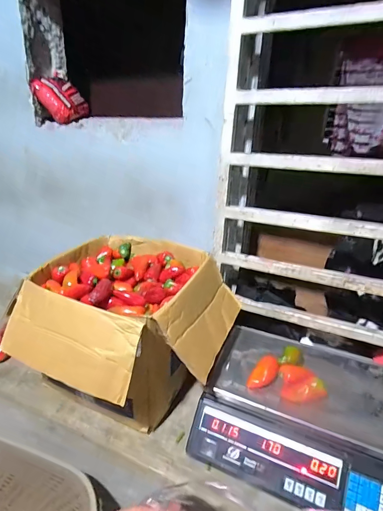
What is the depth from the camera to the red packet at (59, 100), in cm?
98.1
